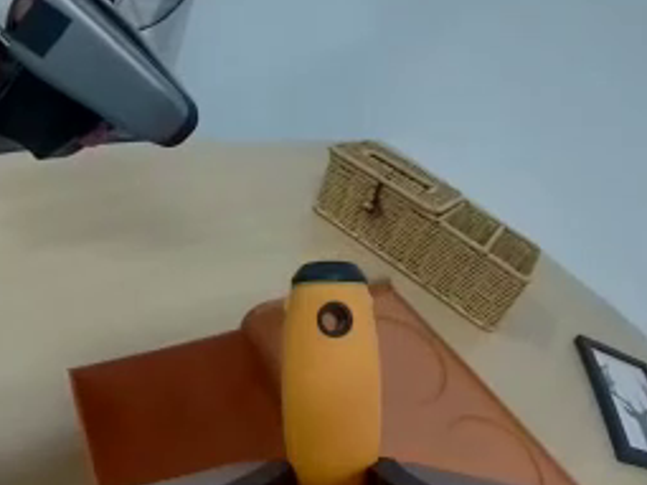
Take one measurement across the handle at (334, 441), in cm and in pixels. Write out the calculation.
Physical size: about 2.7 cm
Edges: (285, 441), (379, 441)
Apparent size = 379 - 285 = 94 px
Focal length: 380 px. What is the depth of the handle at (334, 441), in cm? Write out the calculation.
Depth = focal length * physical size / apparent size = 380 * 2.7 / 94 = 10.9 cm
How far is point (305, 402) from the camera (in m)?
0.106
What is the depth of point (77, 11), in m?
0.110
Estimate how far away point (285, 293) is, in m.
0.392
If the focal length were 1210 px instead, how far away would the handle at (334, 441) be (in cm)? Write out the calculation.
Depth = focal length * physical size / apparent size = 1210 * 2.7 / 94 = 34.8 cm
